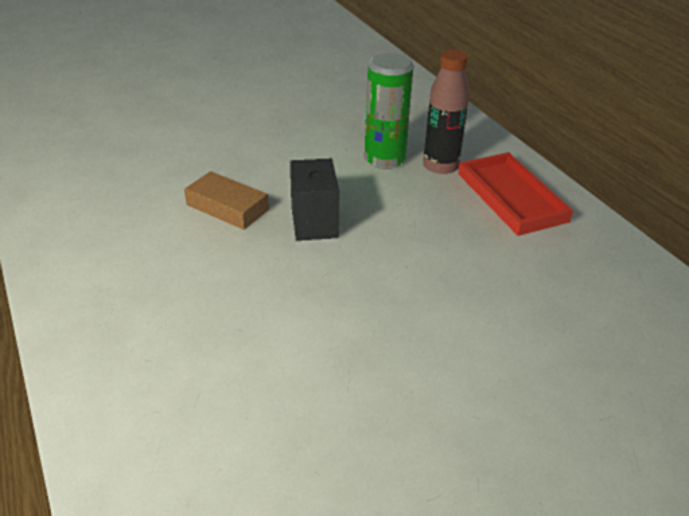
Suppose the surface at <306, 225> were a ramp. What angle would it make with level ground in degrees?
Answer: 90°
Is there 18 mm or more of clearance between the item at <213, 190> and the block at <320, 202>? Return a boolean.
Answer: True
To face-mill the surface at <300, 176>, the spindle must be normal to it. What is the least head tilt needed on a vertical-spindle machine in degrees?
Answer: 0°
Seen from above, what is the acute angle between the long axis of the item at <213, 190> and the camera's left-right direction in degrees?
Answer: 33°
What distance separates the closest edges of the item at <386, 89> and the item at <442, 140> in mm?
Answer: 22 mm
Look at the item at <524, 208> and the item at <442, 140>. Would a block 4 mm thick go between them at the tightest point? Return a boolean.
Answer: True
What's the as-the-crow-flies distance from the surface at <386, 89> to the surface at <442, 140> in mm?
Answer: 95 mm
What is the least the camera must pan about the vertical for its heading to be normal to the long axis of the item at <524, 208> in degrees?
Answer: 68°
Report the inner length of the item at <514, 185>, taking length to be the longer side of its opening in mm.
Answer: 122 mm
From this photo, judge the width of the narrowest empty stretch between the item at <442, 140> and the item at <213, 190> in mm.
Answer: 212 mm
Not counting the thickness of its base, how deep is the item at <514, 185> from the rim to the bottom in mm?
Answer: 11 mm
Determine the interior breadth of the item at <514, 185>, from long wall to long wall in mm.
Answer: 59 mm
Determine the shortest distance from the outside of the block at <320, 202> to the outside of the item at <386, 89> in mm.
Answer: 94 mm
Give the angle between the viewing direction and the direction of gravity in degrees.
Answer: 50°
